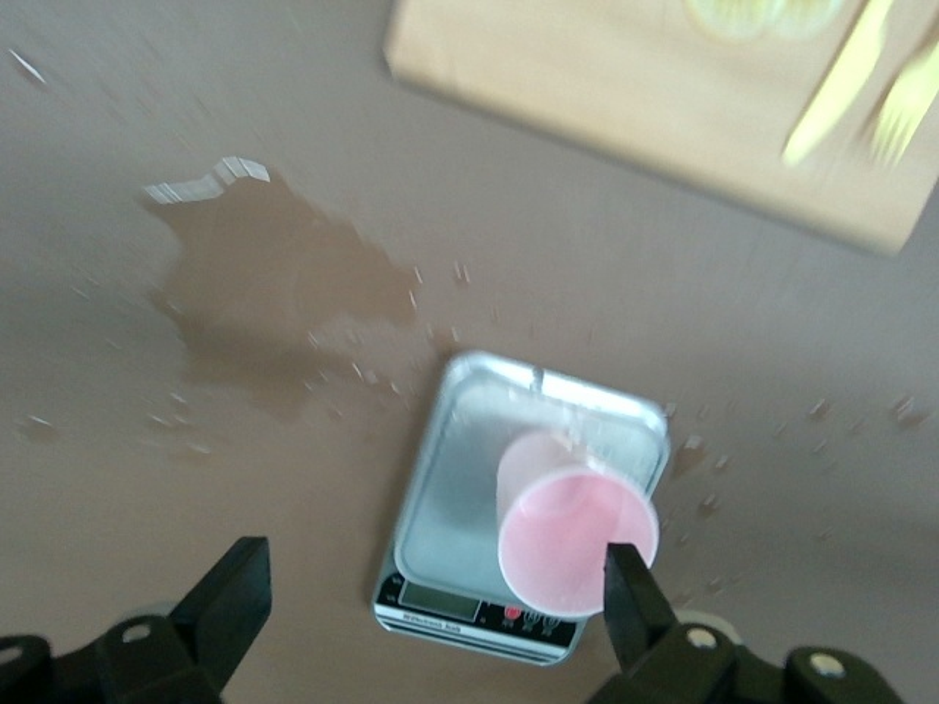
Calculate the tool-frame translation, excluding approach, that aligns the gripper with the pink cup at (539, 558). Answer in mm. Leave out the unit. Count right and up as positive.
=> [41, -40]
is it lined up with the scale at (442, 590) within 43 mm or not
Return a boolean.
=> False
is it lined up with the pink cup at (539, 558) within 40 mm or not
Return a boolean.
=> False
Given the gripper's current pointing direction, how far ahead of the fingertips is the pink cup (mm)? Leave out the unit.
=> 98
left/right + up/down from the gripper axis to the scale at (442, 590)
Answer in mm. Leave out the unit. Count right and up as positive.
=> [-11, -106]
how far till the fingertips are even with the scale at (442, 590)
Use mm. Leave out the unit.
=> 195
